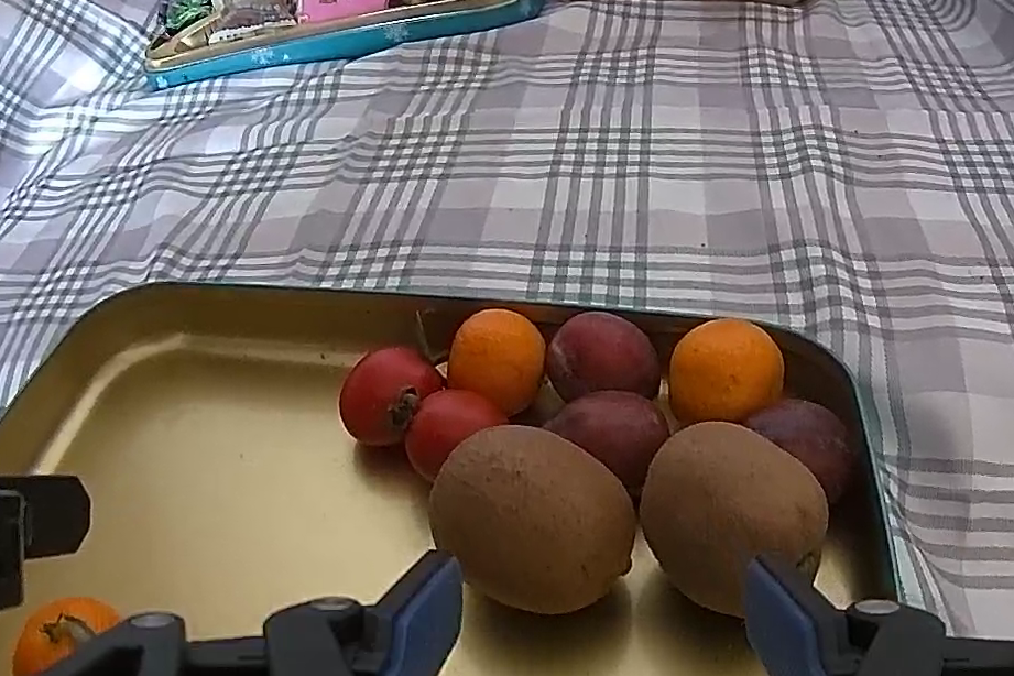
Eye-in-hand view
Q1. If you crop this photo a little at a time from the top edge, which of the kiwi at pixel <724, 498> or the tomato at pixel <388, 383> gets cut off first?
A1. The tomato.

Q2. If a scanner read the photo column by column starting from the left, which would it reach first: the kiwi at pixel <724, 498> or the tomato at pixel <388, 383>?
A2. The tomato.

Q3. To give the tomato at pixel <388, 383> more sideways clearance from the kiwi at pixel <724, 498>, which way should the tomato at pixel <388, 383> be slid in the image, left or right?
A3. Left.

